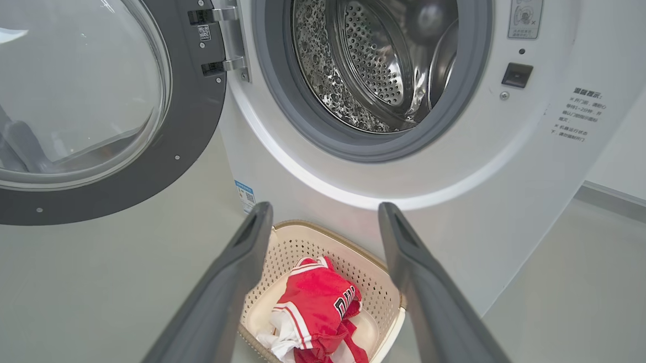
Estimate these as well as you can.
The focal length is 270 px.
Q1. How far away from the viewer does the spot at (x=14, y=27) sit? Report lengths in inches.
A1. 9.1

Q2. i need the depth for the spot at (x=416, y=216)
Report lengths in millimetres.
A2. 380

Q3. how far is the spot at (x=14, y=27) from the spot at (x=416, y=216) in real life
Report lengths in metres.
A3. 0.489

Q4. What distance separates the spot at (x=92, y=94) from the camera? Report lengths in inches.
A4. 11.9

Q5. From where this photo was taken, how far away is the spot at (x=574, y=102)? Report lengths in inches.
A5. 8.9

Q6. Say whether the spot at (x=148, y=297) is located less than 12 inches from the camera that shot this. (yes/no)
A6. No

